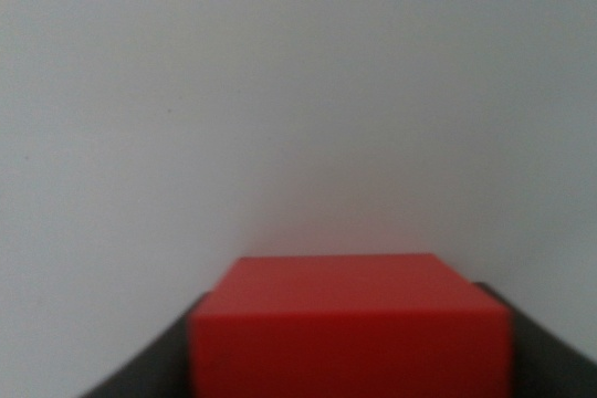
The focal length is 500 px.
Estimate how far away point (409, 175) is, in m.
0.141
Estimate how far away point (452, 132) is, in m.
0.140
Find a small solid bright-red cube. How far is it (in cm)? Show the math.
Pixel: (368, 326)
Edge pixels: (189, 326), (510, 326)
Span in pixels = 510 - 189 = 321 px
True span ≈ 5.8 cm
Distance = focal length × true span / span in pixels = 500 × 5.8 / 321 = 9.0 cm
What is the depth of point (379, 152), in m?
0.140
